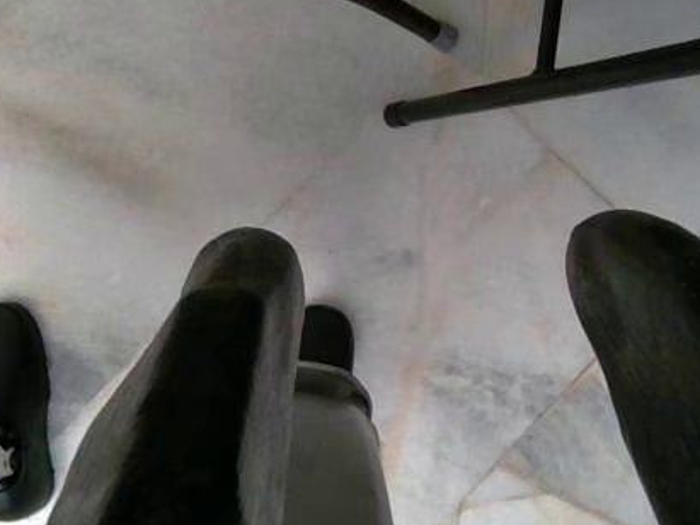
In this picture, how far from the camera is pixel [692, 305], in centimetres? Just the number.
Answer: 7.3
is the camera less than 32 centimetres away from pixel [690, 205]
Answer: No
Pixel [46, 94] — depth, in centimetres? Just the number.
Answer: 63.7
From where this photo was taken, how far away is pixel [678, 130], in centimetres? Just the number.
Answer: 65.5
Out of pixel [208, 34] and pixel [295, 282], which one is the farther away?
Answer: pixel [208, 34]
What distance separates pixel [367, 360] from the camera, in centimetres? Just the number.
Answer: 65.2
